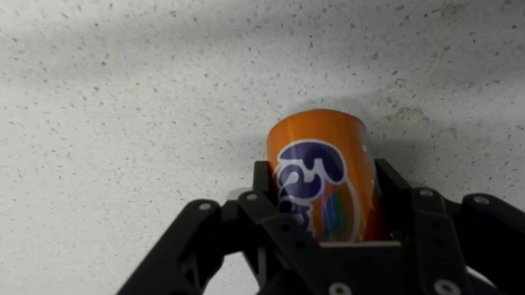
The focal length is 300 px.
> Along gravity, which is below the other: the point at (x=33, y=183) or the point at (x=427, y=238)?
The point at (x=33, y=183).
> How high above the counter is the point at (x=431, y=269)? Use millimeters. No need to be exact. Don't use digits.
One hundred twenty-five millimetres.
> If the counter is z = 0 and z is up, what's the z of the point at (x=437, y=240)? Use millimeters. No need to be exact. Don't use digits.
One hundred thirteen millimetres.
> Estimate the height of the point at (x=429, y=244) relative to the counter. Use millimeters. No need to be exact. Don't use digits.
One hundred sixteen millimetres.
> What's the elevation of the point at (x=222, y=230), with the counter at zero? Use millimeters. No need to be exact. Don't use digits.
Ninety-seven millimetres.
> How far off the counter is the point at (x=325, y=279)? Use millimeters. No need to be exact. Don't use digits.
One hundred thirty millimetres.
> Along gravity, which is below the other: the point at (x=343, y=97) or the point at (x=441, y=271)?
The point at (x=343, y=97).
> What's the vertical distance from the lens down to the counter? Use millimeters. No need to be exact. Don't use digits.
One hundred sixty-nine millimetres.
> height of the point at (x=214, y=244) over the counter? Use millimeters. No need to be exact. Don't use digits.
One hundred two millimetres.
